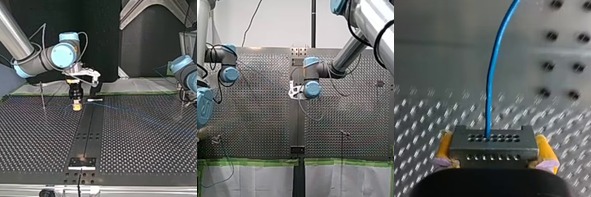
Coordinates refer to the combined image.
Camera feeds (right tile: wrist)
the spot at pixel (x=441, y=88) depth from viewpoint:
0.274 m.
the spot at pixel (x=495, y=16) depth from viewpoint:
0.244 m.
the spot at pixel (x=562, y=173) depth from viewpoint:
0.300 m.
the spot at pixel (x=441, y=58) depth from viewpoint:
0.262 m.
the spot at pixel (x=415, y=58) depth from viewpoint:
0.265 m.
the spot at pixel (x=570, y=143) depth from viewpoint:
0.285 m.
